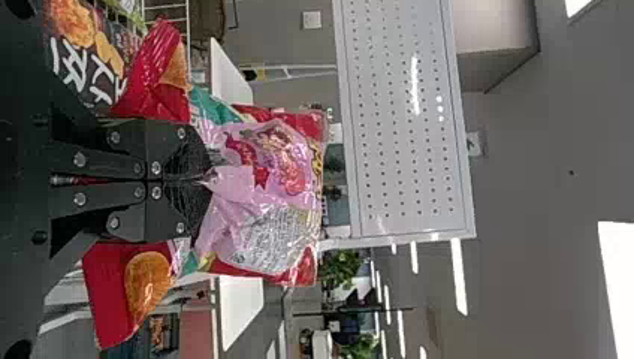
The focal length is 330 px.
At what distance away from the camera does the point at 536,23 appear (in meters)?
2.22

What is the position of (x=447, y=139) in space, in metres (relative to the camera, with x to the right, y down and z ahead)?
(0.192, -0.058, 0.495)

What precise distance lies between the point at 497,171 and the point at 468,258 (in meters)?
1.21

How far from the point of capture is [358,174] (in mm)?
500

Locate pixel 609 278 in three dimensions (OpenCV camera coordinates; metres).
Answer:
(1.564, 0.549, 1.753)

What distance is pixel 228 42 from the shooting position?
2351 mm

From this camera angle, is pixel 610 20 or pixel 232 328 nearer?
pixel 232 328

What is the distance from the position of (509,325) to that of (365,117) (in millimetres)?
3214

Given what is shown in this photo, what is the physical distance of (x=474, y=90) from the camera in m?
2.95

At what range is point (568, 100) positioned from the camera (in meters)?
1.99

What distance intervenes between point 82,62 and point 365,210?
404 mm

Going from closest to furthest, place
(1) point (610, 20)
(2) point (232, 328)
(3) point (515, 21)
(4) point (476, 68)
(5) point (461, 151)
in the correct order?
(5) point (461, 151)
(2) point (232, 328)
(1) point (610, 20)
(3) point (515, 21)
(4) point (476, 68)

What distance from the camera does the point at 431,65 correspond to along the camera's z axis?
19.91 inches

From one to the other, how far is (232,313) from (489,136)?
2.73 m

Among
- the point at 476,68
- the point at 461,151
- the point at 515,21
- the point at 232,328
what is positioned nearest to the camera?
the point at 461,151

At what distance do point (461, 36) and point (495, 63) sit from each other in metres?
0.40

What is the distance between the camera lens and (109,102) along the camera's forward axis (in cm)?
41.6

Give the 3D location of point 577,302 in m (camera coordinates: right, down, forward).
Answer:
(1.611, 0.786, 2.025)

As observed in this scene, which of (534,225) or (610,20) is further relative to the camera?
(534,225)

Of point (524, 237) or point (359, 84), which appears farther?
point (524, 237)

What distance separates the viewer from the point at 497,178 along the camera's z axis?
2917 millimetres

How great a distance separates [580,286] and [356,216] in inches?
87.81

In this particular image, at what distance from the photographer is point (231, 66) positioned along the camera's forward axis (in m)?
1.53
